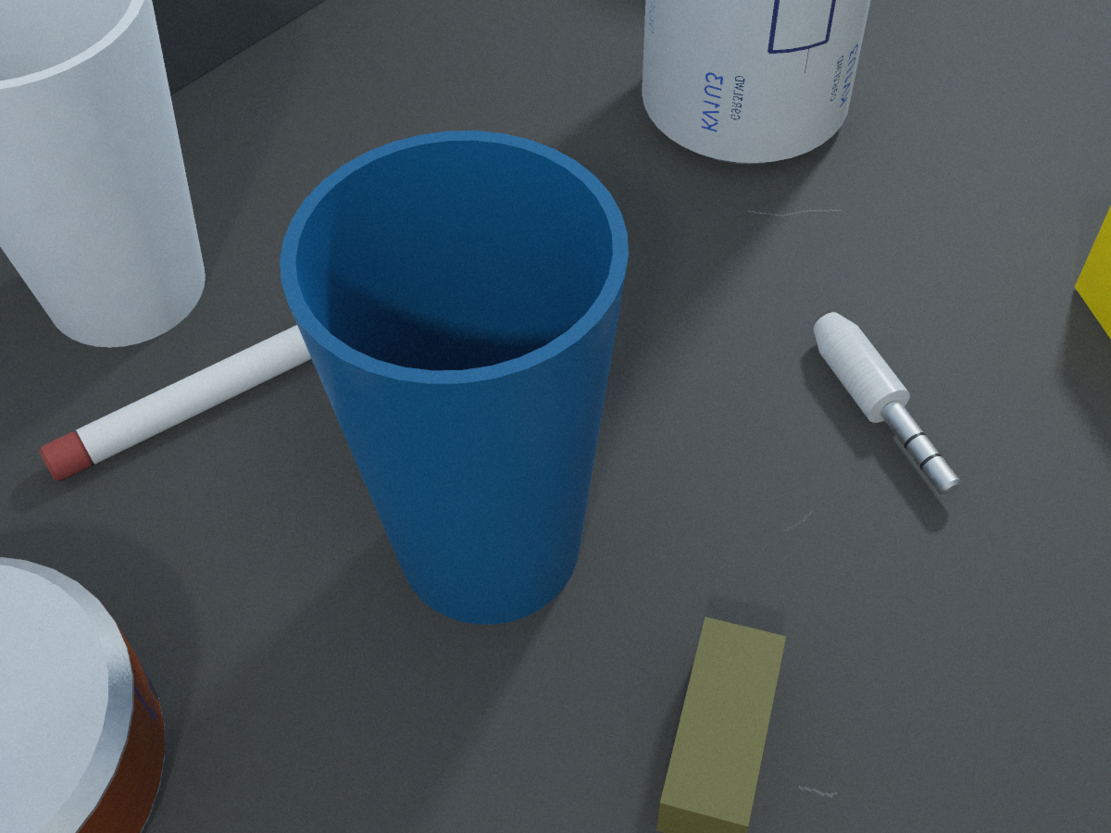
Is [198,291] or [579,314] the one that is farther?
[198,291]

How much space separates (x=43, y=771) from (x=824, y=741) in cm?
17.2

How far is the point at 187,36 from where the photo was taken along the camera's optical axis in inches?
17.26

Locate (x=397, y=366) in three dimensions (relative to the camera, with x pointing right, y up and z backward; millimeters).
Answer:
(-28, 9, -231)

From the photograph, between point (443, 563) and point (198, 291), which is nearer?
point (443, 563)

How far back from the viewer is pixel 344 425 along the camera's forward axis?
0.866 ft

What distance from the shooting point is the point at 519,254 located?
287 mm

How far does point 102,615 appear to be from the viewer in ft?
0.952

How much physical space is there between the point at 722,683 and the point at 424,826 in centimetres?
7.5

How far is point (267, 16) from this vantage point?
1.510ft

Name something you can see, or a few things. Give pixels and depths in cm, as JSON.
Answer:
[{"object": "cup", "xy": [463, 297], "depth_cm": 29.9}, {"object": "plug", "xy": [880, 393], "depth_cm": 34.9}]

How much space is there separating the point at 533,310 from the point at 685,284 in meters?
0.104

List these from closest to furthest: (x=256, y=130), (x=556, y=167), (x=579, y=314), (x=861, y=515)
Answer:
(x=556, y=167) → (x=579, y=314) → (x=861, y=515) → (x=256, y=130)

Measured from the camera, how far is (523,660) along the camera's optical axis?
1.041 feet

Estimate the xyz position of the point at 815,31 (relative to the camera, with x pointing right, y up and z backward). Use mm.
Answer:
(75, 112, -375)

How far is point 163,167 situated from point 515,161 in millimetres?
122

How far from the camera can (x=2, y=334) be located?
384 millimetres

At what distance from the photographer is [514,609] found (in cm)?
31.8
